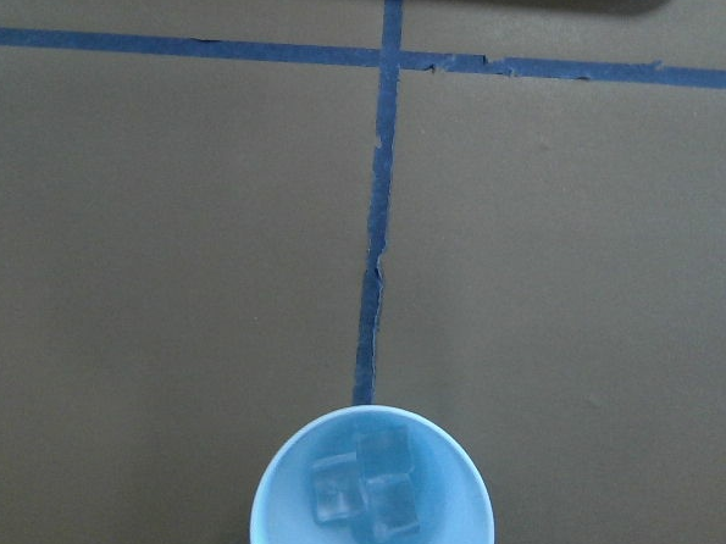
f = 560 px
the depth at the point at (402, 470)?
I'd estimate 249 millimetres.
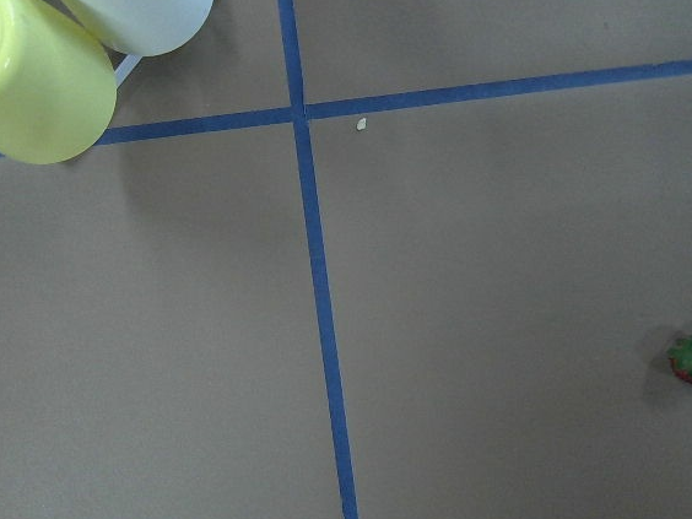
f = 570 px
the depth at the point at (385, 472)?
I'd estimate 371 millimetres.
